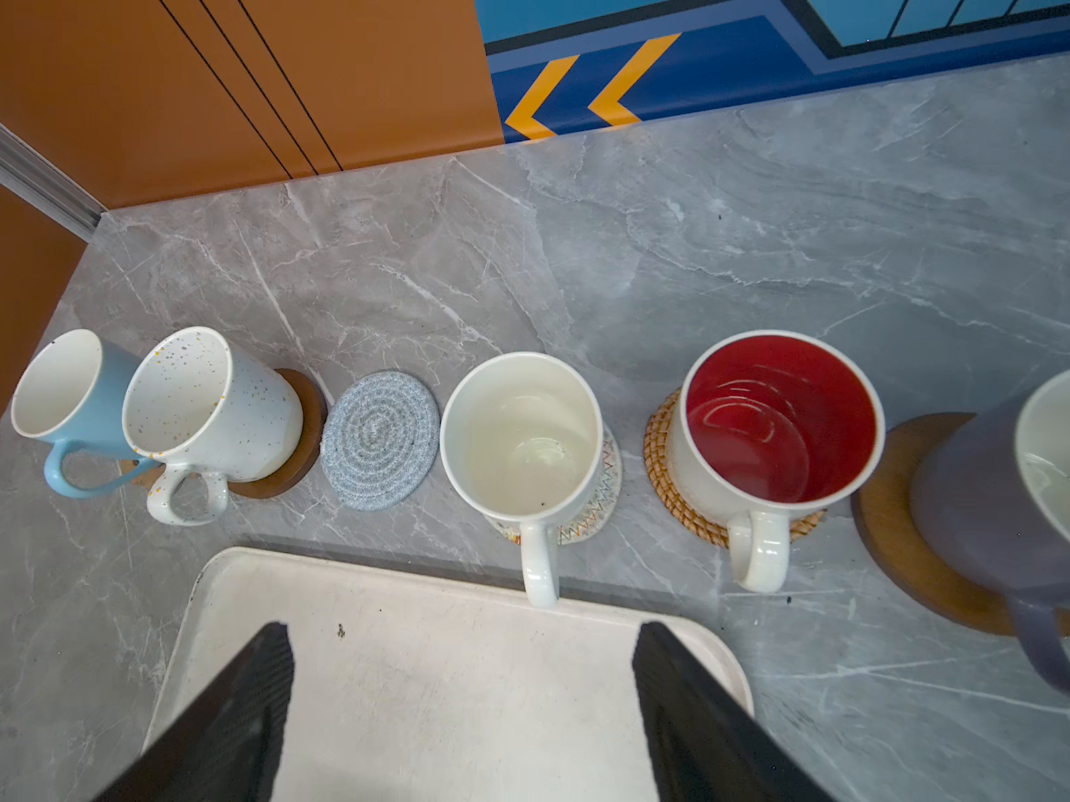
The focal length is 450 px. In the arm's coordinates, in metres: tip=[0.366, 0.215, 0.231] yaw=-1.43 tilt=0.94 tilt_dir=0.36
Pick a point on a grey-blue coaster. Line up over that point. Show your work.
Grey-blue coaster: pixel (380, 444)
Going straight down, the gripper lands at: (566, 623)
Error right in the picture ~ -0.134 m
Error up in the picture ~ 0.122 m
Picture right, in the arm's axes = (cos(yaw), sin(yaw)) = (cos(-1.43), sin(-1.43)) = (0.140, -0.990)
Picture up, in the arm's axes = (-sin(yaw), cos(yaw)) = (0.990, 0.140)
Move = error right * picture right + error up * picture up = -0.134 * (0.140, -0.990) + 0.122 * (0.990, 0.140) = (0.102, 0.150) m
Goal = tip + move = (0.366, 0.215) + (0.102, 0.150) = (0.468, 0.365) m
Length of the move = sqrt(0.102**2 + 0.150**2) = 0.181 m
Lined up before moving (within 0.02 m)? 0.181 >= 0.02, so no
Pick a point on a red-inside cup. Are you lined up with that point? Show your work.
Red-inside cup: pixel (781, 402)
Going straight down, the gripper lands at: (566, 623)
Error right in the picture ~ 0.141 m
Error up in the picture ~ 0.111 m
Picture right, in the arm's axes = (cos(yaw), sin(yaw)) = (cos(-1.43), sin(-1.43)) = (0.140, -0.990)
Picture up, in the arm's axes = (-sin(yaw), cos(yaw)) = (0.990, 0.140)
Move = error right * picture right + error up * picture up = 0.141 * (0.140, -0.990) + 0.111 * (0.990, 0.140) = (0.130, -0.124) m
Goal = tip + move = (0.366, 0.215) + (0.130, -0.124) = (0.496, 0.091) m
Length of the move = sqrt(0.130**2 + (-0.124)**2) = 0.180 m
Lined up (within 0.02 m)? 0.180 >= 0.02, so no
